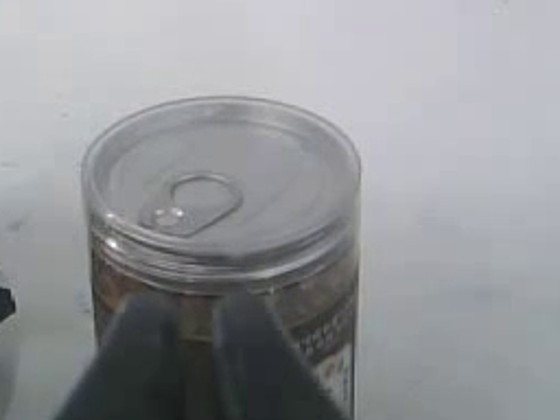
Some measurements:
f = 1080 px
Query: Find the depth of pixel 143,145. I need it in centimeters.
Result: 29.8 cm.
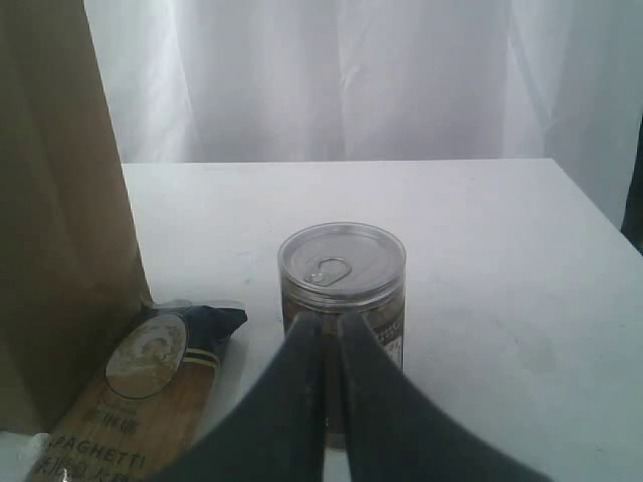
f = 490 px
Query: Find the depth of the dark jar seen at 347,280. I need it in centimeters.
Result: 27.5 cm.
